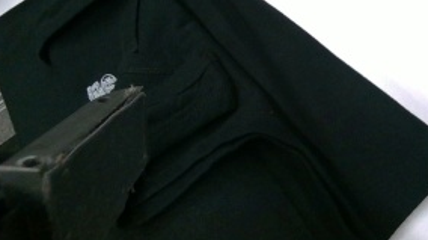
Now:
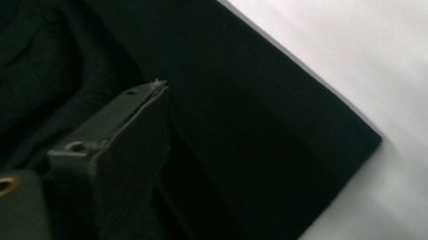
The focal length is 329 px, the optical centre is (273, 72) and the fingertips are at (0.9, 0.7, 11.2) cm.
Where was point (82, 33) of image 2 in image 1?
[235, 70]
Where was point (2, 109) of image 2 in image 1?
[189, 119]
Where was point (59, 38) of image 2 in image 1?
[222, 72]
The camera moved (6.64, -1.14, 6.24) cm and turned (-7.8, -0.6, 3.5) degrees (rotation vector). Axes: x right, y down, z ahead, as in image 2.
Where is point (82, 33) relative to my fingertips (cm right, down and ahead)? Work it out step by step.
In image 1: (235, 70)
Lens distortion: small
Without the rotation = (235, 70) rotated by (7.8, 0.6, -3.5) degrees = (237, 27)
Parallax in x = 237 - 82 = 155 px
Pixels from centre = 237 - 273 = -36 px
Depth = (focal length · move right - pixels from centre · move ahead) / parallax = (329 · 6.64 - (-36) · 6.24) / 155 = (2184.56 - (-224.64)) / 155 = 2409.2 / 155 = 15.5 cm
Right of the camera = (x - centre x) · depth / focal length = (82 - 273) · 15.5 / 329 = -9.0 cm
Down from the camera = (y - centre y) · depth / focal length = (33 - 72) · 15.5 / 329 = -1.8 cm
Offset = (right, down, depth) - fingertips = (-9.0, -1.8, 15.5) - (0.9, 0.7, 11.2) = (-9.9, -2.5, 4.3) cm
Would the fingertips close on that exact spot? no
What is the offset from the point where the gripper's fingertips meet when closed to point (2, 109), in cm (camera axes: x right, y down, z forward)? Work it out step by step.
In image 1: (189, 119)
Lens distortion: small
Without the rotation = (189, 119) rotated by (7.8, 0.6, -3.5) degrees = (195, 79)
Parallax in x = 195 - 2 = 193 px
Pixels from centre = 195 - 273 = -78 px
Depth = (focal length · move right - pixels from centre · move ahead) / parallax = (329 · 6.64 - (-78) · 6.24) / 193 = (2184.56 - (-486.72)) / 193 = 2671.28 / 193 = 13.8 cm
Right of the camera = (x - centre x) · depth / focal length = (2 - 273) · 13.8 / 329 = -11.4 cm
Down from the camera = (y - centre y) · depth / focal length = (109 - 72) · 13.8 / 329 = 1.6 cm
Offset = (right, down, depth) - fingertips = (-11.4, 1.6, 13.8) - (0.9, 0.7, 11.2) = (-12.3, 0.9, 2.6) cm
Would the fingertips close on that exact spot? no
